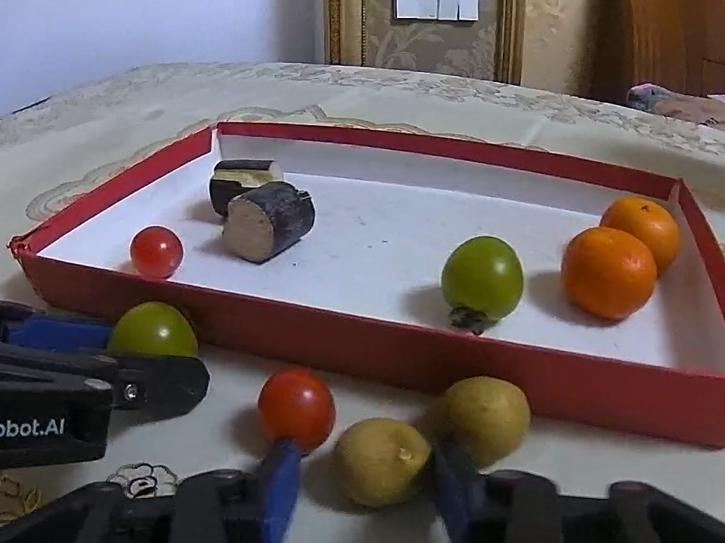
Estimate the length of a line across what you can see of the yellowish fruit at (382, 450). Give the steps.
Actual size ≈ 2.4 cm
Opposite edges: (372, 418), (398, 501)
Size in pixels = √((398 - 372)² + (501 - 418)²) = 87 px
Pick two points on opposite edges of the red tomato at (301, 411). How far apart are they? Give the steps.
Actual size ≈ 2.5 cm
Opposite edges: (259, 393), (333, 425)
Size in pixels = √((333 - 259)² + (425 - 393)²) = 81 px
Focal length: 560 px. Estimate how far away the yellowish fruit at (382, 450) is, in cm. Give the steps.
Distance from the camera = focal length · actual size / size in pixels = 560 · 2.4 / 87 = 15.4 cm
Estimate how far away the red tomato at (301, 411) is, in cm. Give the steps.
Distance from the camera = focal length · actual size / size in pixels = 560 · 2.5 / 81 = 17.3 cm
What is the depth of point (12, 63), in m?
0.83
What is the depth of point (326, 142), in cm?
35.3
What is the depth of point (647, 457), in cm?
17.0
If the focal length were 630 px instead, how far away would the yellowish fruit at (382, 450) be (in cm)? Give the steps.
Distance from the camera = focal length · actual size / size in pixels = 630 · 2.4 / 87 = 17.4 cm
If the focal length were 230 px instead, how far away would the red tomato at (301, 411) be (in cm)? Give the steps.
Distance from the camera = focal length · actual size / size in pixels = 230 · 2.5 / 81 = 7.1 cm
